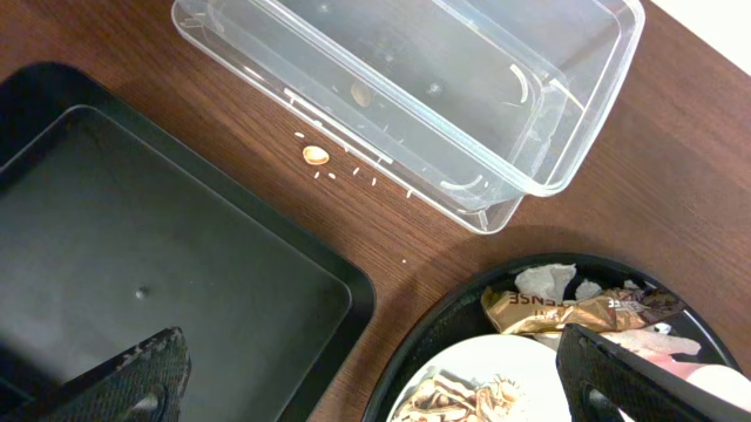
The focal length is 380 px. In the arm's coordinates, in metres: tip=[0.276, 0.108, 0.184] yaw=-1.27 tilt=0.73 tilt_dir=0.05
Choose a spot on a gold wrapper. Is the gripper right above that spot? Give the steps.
Gold wrapper: pixel (624, 310)
Spot straight below the gripper: (318, 320)
Gap right in the image ≈ 0.223 m
Gap up in the image ≈ 0.008 m
Image right, in the arm's axes = (cos(yaw), sin(yaw)) = (cos(-1.27), sin(-1.27)) = (0.296, -0.955)
Image up, in the arm's axes = (-sin(yaw), cos(yaw)) = (0.955, 0.296)
Move = gap right * image right + gap up * image up = 0.223 * (0.296, -0.955) + 0.008 * (0.955, 0.296) = (0.074, -0.211) m
New position = tip + move = (0.276, 0.108) + (0.074, -0.211) = (0.350, -0.103) m
Length of the move = sqrt(0.074^2 + (-0.211)^2) = 0.224 m
Lined up (within 0.02 m)? 0.224 >= 0.02, so no
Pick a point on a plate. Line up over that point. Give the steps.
Plate: pixel (509, 356)
Spot straight below the gripper: (318, 320)
Gap right in the image ≈ 0.142 m
Gap up in the image ≈ -0.026 m
Image right, in the arm's axes = (cos(yaw), sin(yaw)) = (cos(-1.27), sin(-1.27)) = (0.296, -0.955)
Image up, in the arm's axes = (-sin(yaw), cos(yaw)) = (0.955, 0.296)
Move = gap right * image right + gap up * image up = 0.142 * (0.296, -0.955) + (-0.026) * (0.955, 0.296) = (0.017, -0.143) m
New position = tip + move = (0.276, 0.108) + (0.017, -0.143) = (0.293, -0.035) m
Length of the move = sqrt(0.017^2 + (-0.143)^2) = 0.144 m
Lined up already (within 0.02 m)? 0.144 >= 0.02, so no
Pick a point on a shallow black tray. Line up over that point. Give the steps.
Shallow black tray: pixel (454, 321)
Spot straight below the gripper: (318, 320)
Gap right in the image ≈ 0.105 m
Gap up in the image ≈ -0.001 m
Image right, in the arm's axes = (cos(yaw), sin(yaw)) = (cos(-1.27), sin(-1.27)) = (0.296, -0.955)
Image up, in the arm's axes = (-sin(yaw), cos(yaw)) = (0.955, 0.296)
Move = gap right * image right + gap up * image up = 0.105 * (0.296, -0.955) + (-0.001) * (0.955, 0.296) = (0.030, -0.101) m
New position = tip + move = (0.276, 0.108) + (0.030, -0.101) = (0.306, 0.007) m
Length of the move = sqrt(0.030^2 + (-0.101)^2) = 0.105 m
Lined up already (within 0.02 m)? 0.105 >= 0.02, so no
